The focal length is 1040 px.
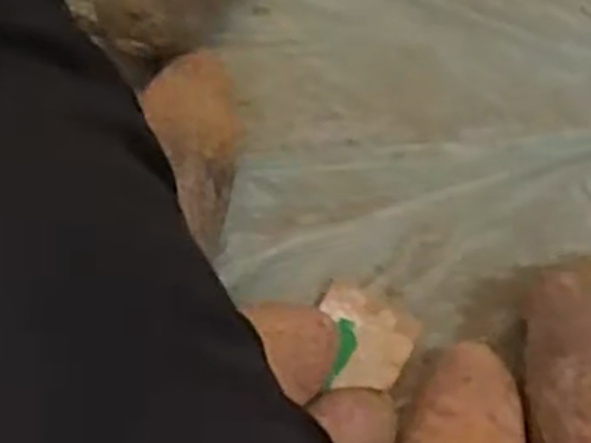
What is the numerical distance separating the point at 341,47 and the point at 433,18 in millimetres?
63

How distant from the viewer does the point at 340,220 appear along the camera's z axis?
2.220ft

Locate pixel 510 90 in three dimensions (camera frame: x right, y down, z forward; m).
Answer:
(0.138, -0.084, 0.676)

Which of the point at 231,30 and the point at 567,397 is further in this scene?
the point at 231,30

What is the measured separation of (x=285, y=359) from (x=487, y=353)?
5.07 inches

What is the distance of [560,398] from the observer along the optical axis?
61.1 cm

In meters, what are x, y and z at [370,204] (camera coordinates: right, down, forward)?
(0.047, -0.011, 0.669)

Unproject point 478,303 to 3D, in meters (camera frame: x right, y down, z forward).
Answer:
(0.117, 0.052, 0.676)

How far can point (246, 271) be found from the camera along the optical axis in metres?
0.645

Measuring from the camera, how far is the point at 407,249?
678 mm

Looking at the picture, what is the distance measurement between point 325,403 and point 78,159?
385mm

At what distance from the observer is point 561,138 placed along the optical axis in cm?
67.3

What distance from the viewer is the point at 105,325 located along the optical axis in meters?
0.249

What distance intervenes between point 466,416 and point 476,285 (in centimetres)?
10.4

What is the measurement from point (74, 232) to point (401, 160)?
449 millimetres

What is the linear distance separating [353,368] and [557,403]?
0.405 feet

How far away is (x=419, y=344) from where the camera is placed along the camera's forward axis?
0.666m

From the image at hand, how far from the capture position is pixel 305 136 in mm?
662

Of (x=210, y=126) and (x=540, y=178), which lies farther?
(x=540, y=178)

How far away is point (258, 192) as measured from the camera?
0.649m

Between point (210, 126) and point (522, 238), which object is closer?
point (210, 126)
